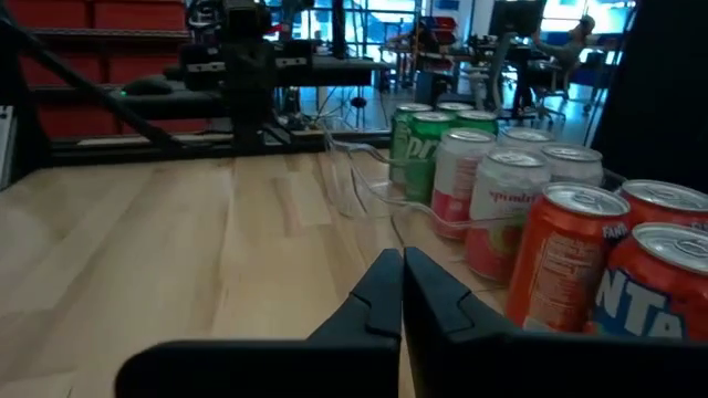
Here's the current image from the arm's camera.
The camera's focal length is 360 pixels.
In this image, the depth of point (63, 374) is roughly 260 mm.
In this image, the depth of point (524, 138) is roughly 386 mm.
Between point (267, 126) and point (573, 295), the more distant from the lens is point (267, 126).
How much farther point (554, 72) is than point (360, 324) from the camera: 3667 mm.
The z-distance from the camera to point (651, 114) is 1241 mm.
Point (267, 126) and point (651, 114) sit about 1320 mm from each other.
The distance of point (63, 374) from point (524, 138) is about 458 mm.
